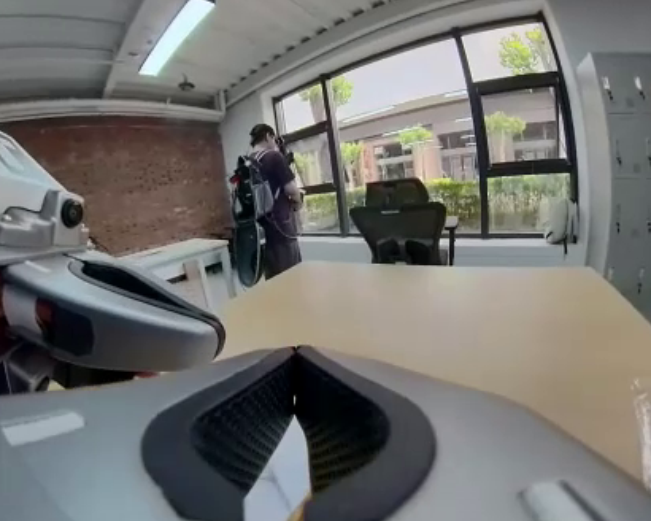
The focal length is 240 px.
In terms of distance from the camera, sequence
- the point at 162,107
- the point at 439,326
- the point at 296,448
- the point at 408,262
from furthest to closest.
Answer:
the point at 162,107 → the point at 408,262 → the point at 439,326 → the point at 296,448

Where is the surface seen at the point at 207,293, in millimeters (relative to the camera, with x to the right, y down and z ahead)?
(-1103, 326, 2097)

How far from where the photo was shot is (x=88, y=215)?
2.080 meters

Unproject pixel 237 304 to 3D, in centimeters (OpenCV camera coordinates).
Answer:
(-24.5, 12.6, 64.5)

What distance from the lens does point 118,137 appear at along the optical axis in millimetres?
2186

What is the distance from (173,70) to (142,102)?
0.568 metres

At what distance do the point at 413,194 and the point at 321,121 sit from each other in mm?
2245

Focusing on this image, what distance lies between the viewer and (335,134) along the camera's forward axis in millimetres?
2745

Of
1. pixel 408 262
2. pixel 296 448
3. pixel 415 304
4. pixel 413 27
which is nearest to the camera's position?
pixel 296 448

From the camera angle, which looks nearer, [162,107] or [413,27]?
[413,27]

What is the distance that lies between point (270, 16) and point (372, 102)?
1458 millimetres

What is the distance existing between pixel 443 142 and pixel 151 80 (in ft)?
11.852

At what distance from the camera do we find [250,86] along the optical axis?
2.743 meters

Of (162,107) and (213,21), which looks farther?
(162,107)

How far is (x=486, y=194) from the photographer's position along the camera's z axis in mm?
2092

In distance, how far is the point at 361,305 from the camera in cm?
57.3

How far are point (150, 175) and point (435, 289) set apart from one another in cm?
359.9

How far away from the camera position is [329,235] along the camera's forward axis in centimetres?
328.6

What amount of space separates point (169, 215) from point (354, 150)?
2.739m

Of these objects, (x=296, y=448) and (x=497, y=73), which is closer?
(x=296, y=448)

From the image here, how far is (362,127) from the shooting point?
261.3cm

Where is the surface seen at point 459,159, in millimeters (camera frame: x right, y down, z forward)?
(1412, -1005, 2204)

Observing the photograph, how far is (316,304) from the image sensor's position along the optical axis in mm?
608
